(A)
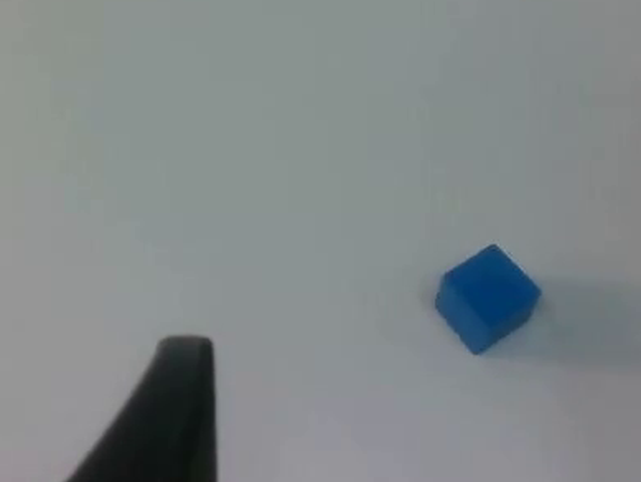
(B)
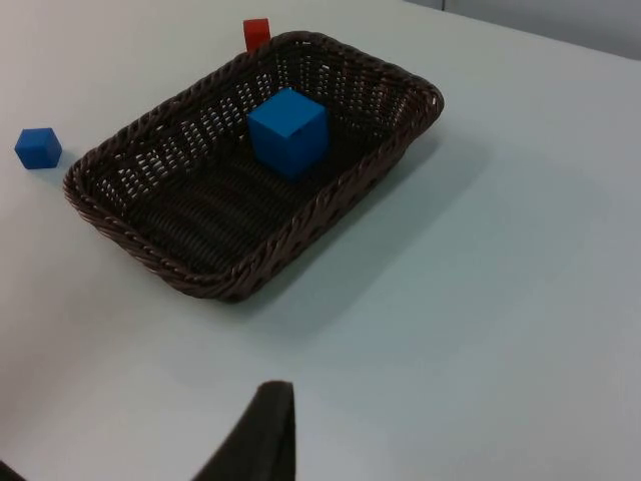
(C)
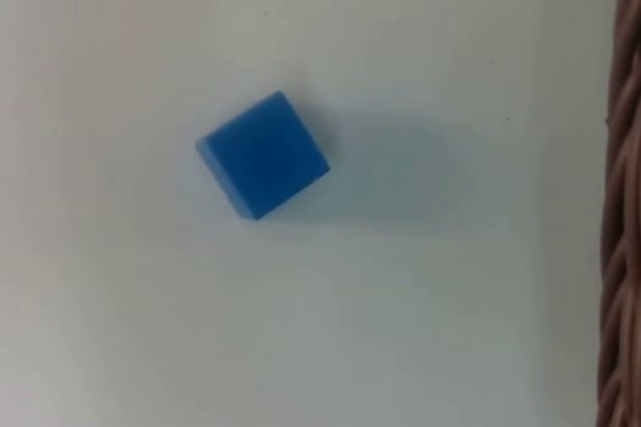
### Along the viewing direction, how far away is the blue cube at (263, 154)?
9.6 inches

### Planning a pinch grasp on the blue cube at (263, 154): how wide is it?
1.4 inches

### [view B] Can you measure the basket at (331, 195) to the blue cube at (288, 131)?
3.2 inches

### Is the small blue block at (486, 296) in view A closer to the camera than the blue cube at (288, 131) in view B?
yep

